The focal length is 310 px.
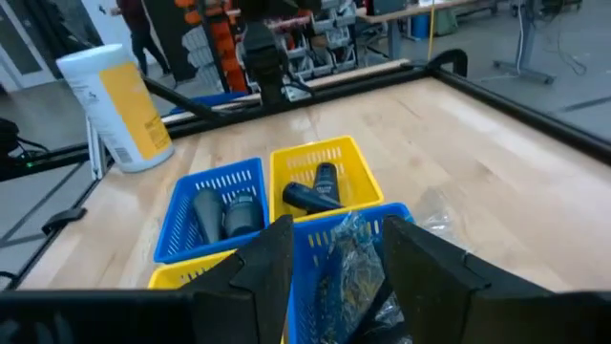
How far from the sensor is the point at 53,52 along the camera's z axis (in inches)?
21.90

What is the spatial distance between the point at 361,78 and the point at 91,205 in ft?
1.970

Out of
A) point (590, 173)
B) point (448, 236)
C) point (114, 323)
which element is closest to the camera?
point (114, 323)

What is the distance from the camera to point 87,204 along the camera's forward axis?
0.516m

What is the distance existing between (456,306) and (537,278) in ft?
0.861

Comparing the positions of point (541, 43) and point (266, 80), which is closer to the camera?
point (266, 80)

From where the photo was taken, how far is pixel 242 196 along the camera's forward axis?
0.397 m

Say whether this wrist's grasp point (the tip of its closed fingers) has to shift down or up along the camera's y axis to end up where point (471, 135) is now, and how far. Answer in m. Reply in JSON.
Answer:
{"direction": "up", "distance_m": 0.077}

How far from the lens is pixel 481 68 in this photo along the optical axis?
2.964m

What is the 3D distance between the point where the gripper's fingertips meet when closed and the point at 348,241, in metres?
0.127

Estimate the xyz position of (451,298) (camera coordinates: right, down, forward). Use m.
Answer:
(0.030, 0.026, 0.064)

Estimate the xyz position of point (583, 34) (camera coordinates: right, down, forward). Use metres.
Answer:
(2.854, -1.437, 3.170)

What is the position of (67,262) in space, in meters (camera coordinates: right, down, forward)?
(-0.312, 0.114, 0.398)

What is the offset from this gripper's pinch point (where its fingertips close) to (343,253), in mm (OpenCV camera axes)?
(16, 40, 118)

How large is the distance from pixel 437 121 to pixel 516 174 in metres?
0.176

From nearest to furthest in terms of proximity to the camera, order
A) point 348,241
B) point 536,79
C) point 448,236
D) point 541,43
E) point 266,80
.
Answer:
point 348,241 < point 448,236 < point 266,80 < point 536,79 < point 541,43

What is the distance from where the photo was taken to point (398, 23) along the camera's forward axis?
2472mm

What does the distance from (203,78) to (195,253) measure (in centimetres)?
266.7

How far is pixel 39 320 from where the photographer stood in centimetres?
3.6

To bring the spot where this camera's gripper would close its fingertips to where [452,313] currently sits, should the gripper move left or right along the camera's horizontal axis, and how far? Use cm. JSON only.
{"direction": "right", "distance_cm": 2.0}

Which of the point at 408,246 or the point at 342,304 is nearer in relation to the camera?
the point at 408,246

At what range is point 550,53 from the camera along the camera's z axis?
293.0 centimetres

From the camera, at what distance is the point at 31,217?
225.3 cm

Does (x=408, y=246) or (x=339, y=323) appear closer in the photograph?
(x=408, y=246)

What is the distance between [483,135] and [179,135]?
0.592 meters

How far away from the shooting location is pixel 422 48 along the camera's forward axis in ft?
12.074

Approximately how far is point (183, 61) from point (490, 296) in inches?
167.02
